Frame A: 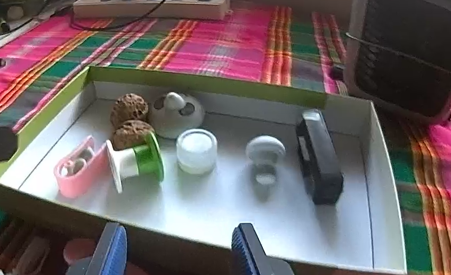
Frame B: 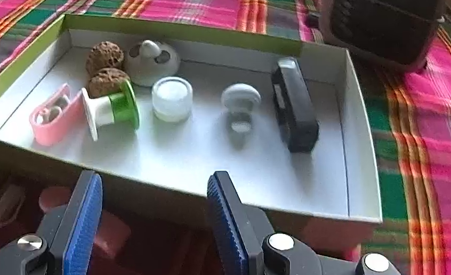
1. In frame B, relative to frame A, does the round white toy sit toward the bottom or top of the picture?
top
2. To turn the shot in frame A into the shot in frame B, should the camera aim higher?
no
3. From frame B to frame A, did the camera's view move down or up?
up
